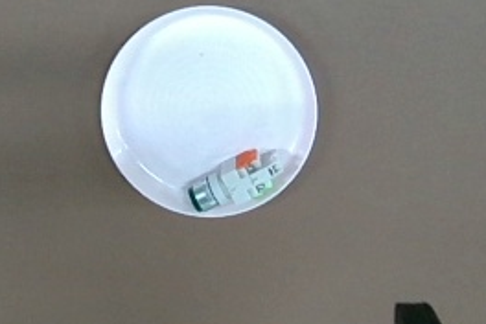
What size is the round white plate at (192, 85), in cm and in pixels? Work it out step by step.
True size ≈ 18.6 cm
Edges: (133, 187), (284, 36)
Apparent size = √((284 - 133)² + (187 - 36)²) = 214 px
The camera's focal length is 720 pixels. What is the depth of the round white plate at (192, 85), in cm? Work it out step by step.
Distance = focal length · true size / apparent size = 720 · 18.6 / 214 = 62.6 cm
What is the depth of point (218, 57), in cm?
61.4
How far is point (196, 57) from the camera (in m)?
0.614
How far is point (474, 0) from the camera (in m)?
0.608
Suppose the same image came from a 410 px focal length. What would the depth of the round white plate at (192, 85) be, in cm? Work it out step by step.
Distance = focal length · true size / apparent size = 410 · 18.6 / 214 = 35.6 cm
